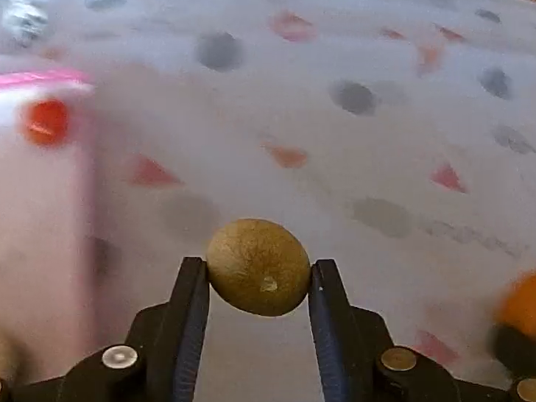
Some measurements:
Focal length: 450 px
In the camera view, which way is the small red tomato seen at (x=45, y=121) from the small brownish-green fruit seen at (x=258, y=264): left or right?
left

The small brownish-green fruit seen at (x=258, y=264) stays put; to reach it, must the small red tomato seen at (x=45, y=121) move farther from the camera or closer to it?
closer

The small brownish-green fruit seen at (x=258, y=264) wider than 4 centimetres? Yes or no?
no

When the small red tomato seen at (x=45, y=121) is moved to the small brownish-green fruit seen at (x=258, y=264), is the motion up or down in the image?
down

